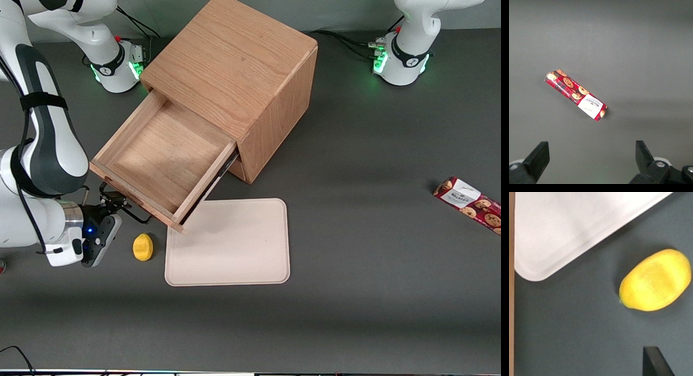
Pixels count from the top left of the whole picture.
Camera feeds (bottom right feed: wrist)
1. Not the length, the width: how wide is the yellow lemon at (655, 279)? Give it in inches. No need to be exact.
Around 2 inches
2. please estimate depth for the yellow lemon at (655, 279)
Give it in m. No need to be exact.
Around 0.31 meters
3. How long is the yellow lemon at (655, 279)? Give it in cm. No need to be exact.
Around 8 centimeters
